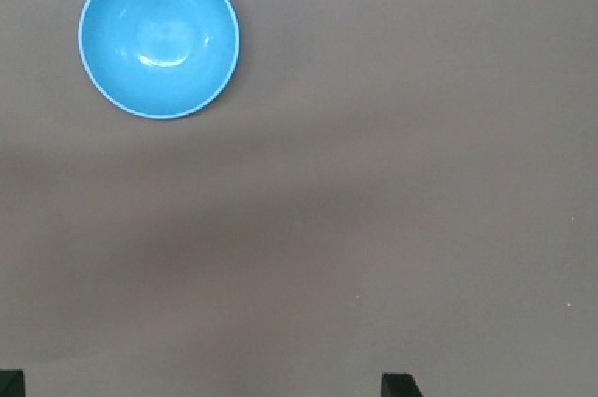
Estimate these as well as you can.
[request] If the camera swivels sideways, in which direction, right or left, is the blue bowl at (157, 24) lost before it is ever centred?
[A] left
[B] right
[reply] B
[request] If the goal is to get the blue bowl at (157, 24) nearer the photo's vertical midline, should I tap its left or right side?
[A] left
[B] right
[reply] A
